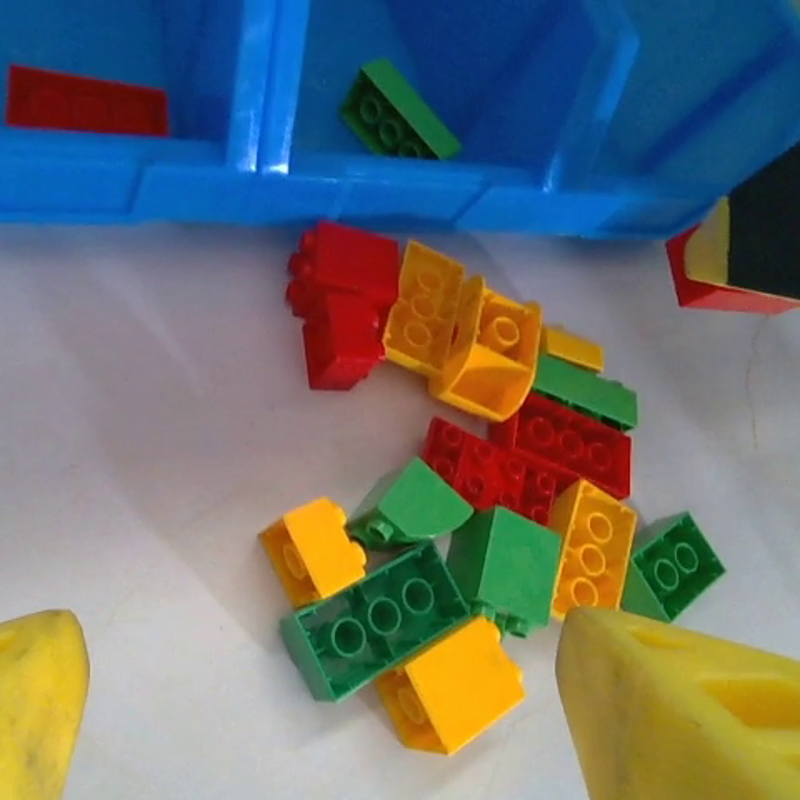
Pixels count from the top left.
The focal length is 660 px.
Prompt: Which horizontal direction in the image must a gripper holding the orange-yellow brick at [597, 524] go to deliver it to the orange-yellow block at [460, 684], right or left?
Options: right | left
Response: left

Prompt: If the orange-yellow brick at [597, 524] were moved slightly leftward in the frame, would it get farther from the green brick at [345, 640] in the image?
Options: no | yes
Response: no

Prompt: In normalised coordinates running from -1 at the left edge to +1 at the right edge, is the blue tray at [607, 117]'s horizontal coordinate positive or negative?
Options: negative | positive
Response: positive

